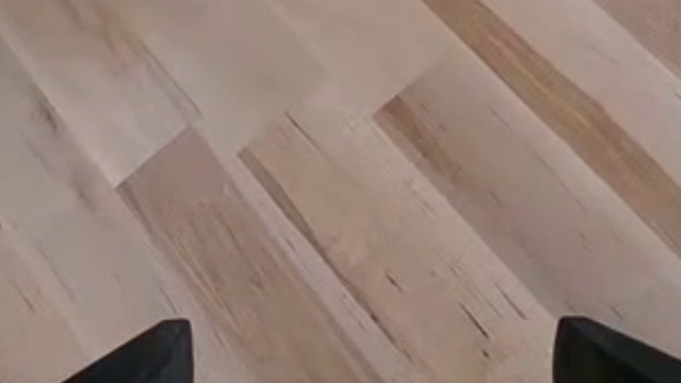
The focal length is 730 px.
i need the depth for the surface at column 443, row 125
Give it in cm. Leave out the unit.
Answer: 26.5
How far into the scene is the surface at column 411, row 289, counting from the camera, in cm? Leave out the unit.
Answer: 25.1
How far into the scene is the surface at column 634, row 230, counting from the camera, in cm? Leave out the unit.
Answer: 24.6
In this picture, how far from the camera is the surface at column 533, row 273, in cm? Leave out the unit.
Answer: 24.7
